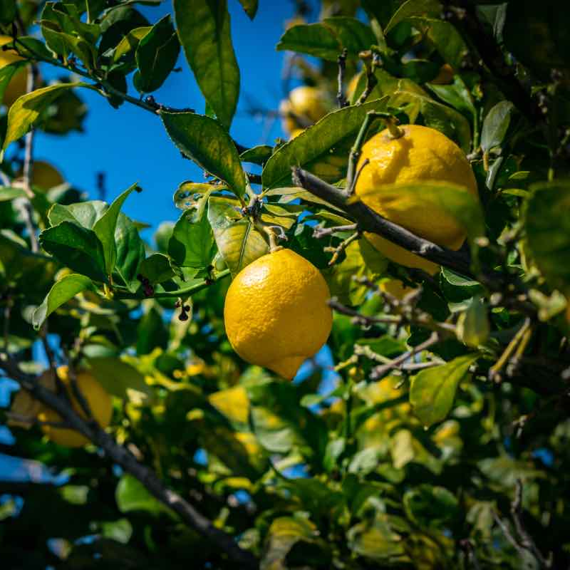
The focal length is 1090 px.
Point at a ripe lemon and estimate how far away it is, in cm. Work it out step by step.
Location: (410, 169)
Opposite edges: (407, 125), (427, 272)
Size in the image = √((427 − 407)² + (272 − 125)²) = 148 px
Actual size ≈ 8.5 cm
Depth = focal length × actual size ÷ size in the image = 1090 × 8.5 ÷ 148 = 62.6 cm
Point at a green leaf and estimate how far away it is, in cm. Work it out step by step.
Location: (433, 201)
Opposite edges: (366, 191), (483, 214)
Size in the image = √((483 − 366)² + (214 − 191)²) = 119 px
Actual size ≈ 5.9 cm
Depth = focal length × actual size ÷ size in the image = 1090 × 5.9 ÷ 119 = 54.0 cm
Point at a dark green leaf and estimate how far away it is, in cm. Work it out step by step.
Location: (316, 142)
Opposite edges: (261, 180), (387, 97)
Size in the image = √((387 − 261)² + (180 − 97)²) = 151 px
Actual size ≈ 9.2 cm
Depth = focal length × actual size ÷ size in the image = 1090 × 9.2 ÷ 151 = 66.4 cm
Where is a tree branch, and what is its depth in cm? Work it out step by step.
Location: (382, 223)
Opposite edges: (291, 174), (472, 274)
Size in the image = √((472 − 291)² + (274 − 174)²) = 207 px
Actual size ≈ 11.4 cm
Depth = focal length × actual size ÷ size in the image = 1090 × 11.4 ÷ 207 = 60.0 cm
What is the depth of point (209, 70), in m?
0.68
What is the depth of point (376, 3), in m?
0.82
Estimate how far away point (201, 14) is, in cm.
65.0
